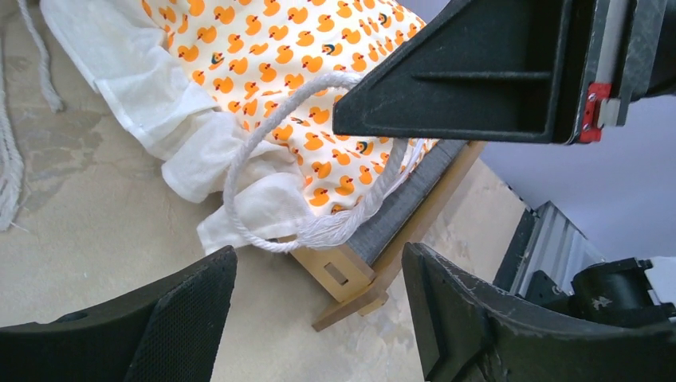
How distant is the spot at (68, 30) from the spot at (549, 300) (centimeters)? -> ~62 centimeters
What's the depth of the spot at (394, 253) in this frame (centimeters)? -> Somewhere near 27 centimeters.
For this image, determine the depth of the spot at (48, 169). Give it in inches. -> I'd say 11 inches.
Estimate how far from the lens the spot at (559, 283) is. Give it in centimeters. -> I'd say 53 centimeters.
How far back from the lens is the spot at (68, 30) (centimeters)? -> Looks like 26 centimeters.
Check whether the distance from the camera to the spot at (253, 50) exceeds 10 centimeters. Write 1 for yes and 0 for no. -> 1
